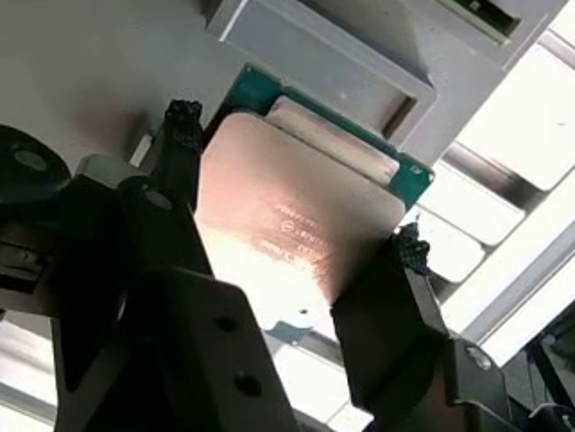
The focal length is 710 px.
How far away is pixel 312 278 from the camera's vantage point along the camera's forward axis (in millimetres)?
152

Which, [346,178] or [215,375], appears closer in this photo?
[215,375]

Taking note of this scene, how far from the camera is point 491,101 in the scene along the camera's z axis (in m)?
0.20

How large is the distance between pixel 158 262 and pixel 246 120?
4.7 cm

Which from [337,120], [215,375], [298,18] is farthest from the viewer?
[298,18]

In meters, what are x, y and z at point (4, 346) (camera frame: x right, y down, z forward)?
(-0.098, 0.045, 0.238)

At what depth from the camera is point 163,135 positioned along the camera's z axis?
0.13m

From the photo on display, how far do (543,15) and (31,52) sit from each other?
0.427 feet

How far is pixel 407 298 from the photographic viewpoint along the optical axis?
0.14 meters

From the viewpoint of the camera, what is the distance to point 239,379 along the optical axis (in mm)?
78

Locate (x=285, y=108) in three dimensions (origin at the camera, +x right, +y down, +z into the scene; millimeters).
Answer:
(0, -20, 134)

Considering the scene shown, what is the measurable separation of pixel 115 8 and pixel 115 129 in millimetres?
33

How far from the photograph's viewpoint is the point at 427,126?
0.20m

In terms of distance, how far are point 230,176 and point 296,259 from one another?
2.4 centimetres

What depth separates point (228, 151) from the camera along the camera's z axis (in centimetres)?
13.6

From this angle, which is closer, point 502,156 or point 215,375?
point 215,375

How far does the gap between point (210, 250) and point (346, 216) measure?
0.03m

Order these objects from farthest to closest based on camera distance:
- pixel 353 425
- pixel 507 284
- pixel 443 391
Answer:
pixel 353 425 → pixel 507 284 → pixel 443 391

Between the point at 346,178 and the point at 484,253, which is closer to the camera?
the point at 346,178

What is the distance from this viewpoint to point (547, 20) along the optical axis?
0.19 meters

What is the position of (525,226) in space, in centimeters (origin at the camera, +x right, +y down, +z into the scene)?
(7.3, 0.4, 22.6)

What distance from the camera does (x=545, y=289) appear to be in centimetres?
23.8

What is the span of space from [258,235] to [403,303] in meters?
0.03
